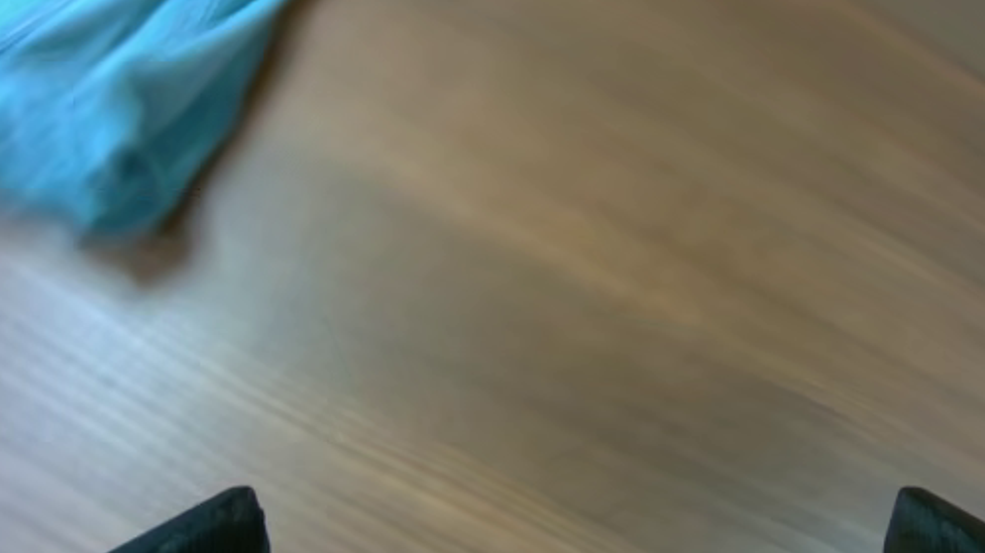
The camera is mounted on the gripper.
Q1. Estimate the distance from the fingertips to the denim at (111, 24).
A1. The denim at (111, 24) sits 33.5 centimeters from the gripper's fingertips.

